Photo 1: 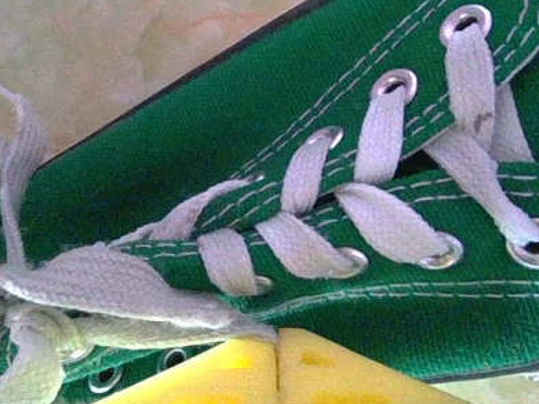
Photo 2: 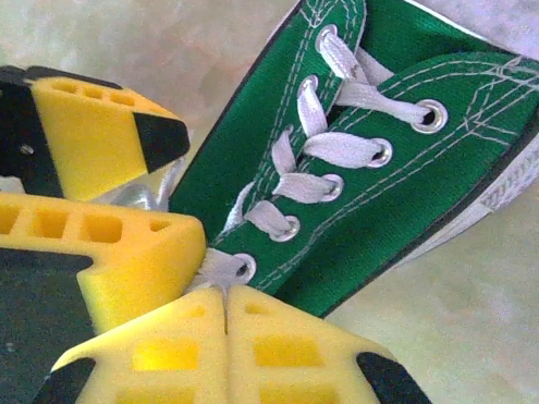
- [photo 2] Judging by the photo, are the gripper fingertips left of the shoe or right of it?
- left
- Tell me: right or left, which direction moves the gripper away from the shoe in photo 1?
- left
